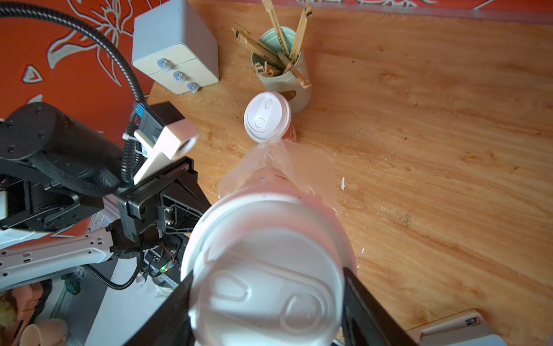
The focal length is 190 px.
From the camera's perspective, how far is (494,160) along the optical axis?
1.221ft

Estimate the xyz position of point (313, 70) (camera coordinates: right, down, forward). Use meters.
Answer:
(0.115, -0.249, 0.524)

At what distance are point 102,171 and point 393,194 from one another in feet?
1.68

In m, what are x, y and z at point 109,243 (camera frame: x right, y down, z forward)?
(-0.370, 0.159, 0.444)

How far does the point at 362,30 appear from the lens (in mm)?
496

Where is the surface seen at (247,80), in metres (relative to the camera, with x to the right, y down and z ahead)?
(-0.070, -0.249, 0.588)

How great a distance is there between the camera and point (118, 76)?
0.66 metres

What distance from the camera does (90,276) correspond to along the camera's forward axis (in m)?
0.67

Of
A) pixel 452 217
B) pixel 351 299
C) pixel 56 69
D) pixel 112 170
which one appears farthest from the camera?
pixel 56 69

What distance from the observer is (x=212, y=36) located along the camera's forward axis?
1.973ft

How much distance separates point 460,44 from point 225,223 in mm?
612

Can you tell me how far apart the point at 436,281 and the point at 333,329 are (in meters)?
0.43

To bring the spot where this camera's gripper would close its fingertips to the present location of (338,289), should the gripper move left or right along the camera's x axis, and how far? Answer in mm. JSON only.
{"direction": "right", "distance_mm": 29}

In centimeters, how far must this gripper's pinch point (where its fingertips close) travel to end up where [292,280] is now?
1.6

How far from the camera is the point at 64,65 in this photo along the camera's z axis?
1.775ft

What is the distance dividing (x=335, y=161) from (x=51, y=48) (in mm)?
789

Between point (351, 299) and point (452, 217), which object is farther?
point (452, 217)

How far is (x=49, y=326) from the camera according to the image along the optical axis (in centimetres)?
63.2

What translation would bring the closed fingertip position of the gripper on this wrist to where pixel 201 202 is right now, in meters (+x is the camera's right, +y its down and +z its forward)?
(-0.086, -0.012, 0.143)

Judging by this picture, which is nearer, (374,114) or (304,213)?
(304,213)

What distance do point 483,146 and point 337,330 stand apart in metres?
0.50

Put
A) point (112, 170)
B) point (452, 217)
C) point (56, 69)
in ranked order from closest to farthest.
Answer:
point (112, 170) < point (452, 217) < point (56, 69)

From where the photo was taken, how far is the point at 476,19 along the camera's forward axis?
16.43 inches

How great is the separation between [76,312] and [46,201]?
68.9 cm

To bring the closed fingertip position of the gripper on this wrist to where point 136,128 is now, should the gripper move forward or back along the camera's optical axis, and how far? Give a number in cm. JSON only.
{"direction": "forward", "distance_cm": 10.2}

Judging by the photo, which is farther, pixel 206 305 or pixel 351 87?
pixel 351 87

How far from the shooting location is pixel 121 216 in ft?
0.68
